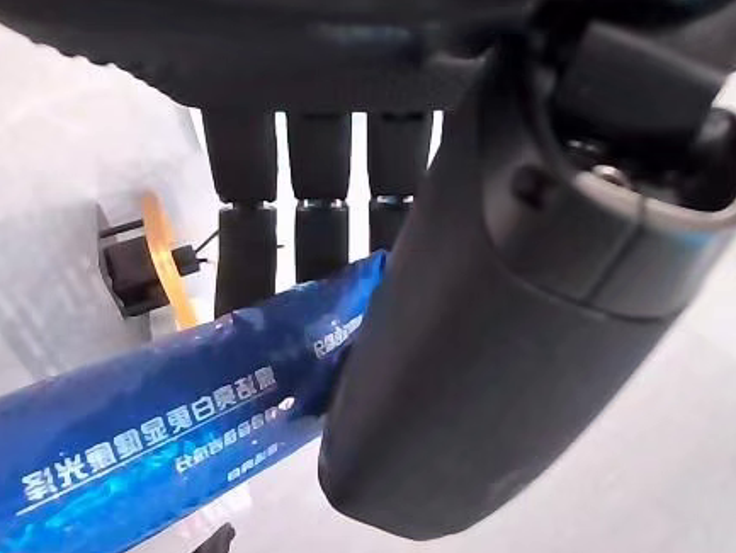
Looking at pixel x=114, y=332 and pixel x=308, y=194, what sits nearer the lens is pixel x=308, y=194.
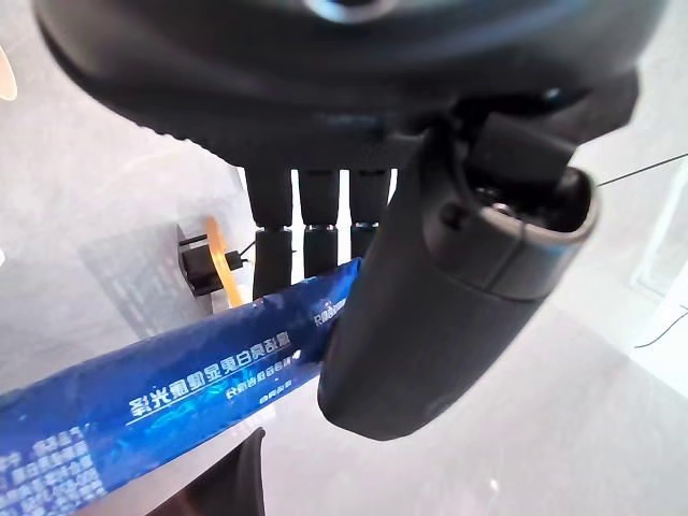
Looking at pixel x=303, y=357 and pixel x=550, y=98, what sits nearer the lens is pixel x=550, y=98.
